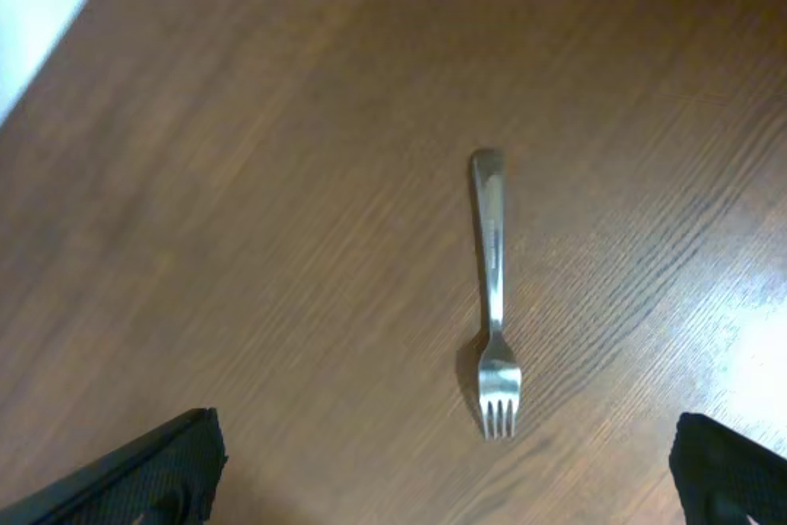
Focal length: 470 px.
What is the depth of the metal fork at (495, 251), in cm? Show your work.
Physical size: about 18.7 cm
Endpoints: (493, 150), (501, 437)
Size in the image = sqrt((501 - 493)^2 + (437 - 150)^2) = 287 px
Distance = focal length * physical size / size in the image = 470 * 18.7 / 287 = 30.6 cm
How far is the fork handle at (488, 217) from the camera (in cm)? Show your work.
Physical size: about 11.2 cm
Endpoints: (488, 149), (488, 323)
Size in the image = 323 - 149 = 174 px
Distance = focal length * physical size / size in the image = 470 * 11.2 / 174 = 30.3 cm
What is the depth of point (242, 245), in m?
0.31
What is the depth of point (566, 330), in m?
0.31
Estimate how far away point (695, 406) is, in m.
0.31
